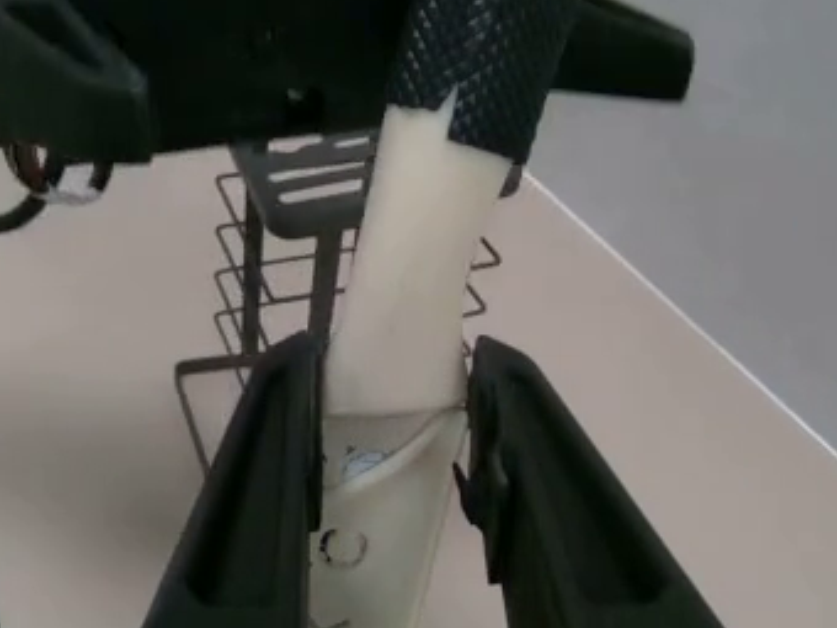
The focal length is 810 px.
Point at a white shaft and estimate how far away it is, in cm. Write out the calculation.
Pixel: (397, 368)
Edges: (326, 403), (464, 427)
Apparent size = √((464 − 326)² + (427 − 403)²) = 140 px
Physical size ≈ 2.1 cm
Depth = focal length × physical size ÷ apparent size = 810 × 2.1 ÷ 140 = 12.2 cm
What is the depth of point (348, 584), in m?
0.12
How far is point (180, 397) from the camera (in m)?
0.51
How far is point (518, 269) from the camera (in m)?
0.66
